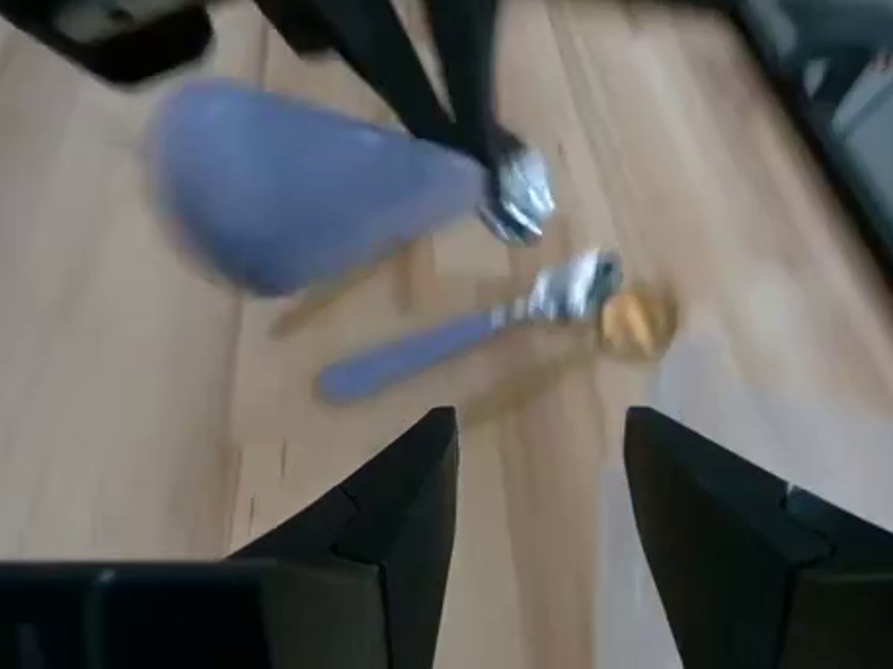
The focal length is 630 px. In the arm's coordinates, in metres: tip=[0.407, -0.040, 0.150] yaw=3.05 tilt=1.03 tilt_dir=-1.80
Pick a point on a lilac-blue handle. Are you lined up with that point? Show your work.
Lilac-blue handle: at (367, 373)
Spot straight below the gripper: (426, 624)
Error right in the picture ~ -0.033 m
Error up in the picture ~ 0.098 m
Picture right, in the arm's axes = (cos(yaw), sin(yaw)) = (cos(3.05), sin(3.05)) = (-0.996, 0.091)
Picture up, in the arm's axes = (-sin(yaw), cos(yaw)) = (-0.091, -0.996)
Move = error right * picture right + error up * picture up = -0.033 * (-0.996, 0.091) + 0.098 * (-0.091, -0.996) = (0.024, -0.101) m
Target = tip + move = (0.407, -0.040) + (0.024, -0.101) = (0.431, -0.141) m
Distance to move = sqrt(0.024**2 + (-0.101)**2) = 0.104 m
Lined up (within 0.02 m)? 0.104 >= 0.02, so no
